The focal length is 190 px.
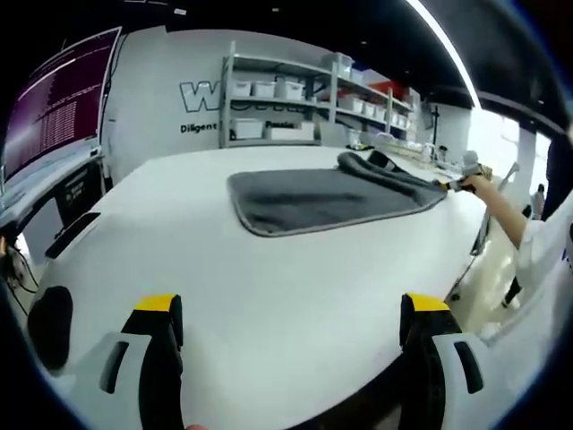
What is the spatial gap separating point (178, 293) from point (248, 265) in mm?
75

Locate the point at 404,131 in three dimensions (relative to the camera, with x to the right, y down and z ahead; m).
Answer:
(2.954, -2.175, 3.980)

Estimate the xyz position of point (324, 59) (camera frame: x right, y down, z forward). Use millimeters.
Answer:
(570, -2621, 2393)

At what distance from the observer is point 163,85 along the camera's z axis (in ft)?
5.474

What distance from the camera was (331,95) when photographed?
2313mm

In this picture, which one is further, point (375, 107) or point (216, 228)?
point (375, 107)

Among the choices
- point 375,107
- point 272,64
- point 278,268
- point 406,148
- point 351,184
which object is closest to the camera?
point 278,268

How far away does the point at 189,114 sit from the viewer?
2079mm

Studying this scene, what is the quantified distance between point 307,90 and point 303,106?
13.75 inches

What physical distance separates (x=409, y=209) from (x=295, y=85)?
95.05 inches

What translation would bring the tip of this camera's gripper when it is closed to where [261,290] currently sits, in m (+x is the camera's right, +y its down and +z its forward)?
(-0.023, 0.015, 0.031)

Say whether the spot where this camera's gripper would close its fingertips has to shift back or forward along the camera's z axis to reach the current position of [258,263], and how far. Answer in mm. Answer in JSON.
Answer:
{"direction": "forward", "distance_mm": 62}

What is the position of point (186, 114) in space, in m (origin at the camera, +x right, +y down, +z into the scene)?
(-1.425, -1.376, 2.060)

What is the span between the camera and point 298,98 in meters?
2.189

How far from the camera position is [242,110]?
2.426m

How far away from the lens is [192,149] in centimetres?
231.0

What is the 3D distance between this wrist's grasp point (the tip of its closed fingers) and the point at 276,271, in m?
0.055

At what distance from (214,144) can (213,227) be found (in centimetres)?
261.9

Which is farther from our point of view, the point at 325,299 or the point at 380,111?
the point at 380,111

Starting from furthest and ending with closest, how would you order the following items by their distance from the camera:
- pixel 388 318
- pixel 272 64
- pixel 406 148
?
pixel 272 64, pixel 406 148, pixel 388 318

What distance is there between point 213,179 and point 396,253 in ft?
1.403

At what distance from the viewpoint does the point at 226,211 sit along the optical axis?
28.8 cm

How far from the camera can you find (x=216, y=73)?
1.989 meters

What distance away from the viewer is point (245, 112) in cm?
246.2

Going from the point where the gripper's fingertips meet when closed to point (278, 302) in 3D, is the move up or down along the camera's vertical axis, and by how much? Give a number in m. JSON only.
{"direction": "down", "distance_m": 0.021}

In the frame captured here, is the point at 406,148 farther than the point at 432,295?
Yes

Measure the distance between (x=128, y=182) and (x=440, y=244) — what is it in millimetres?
800
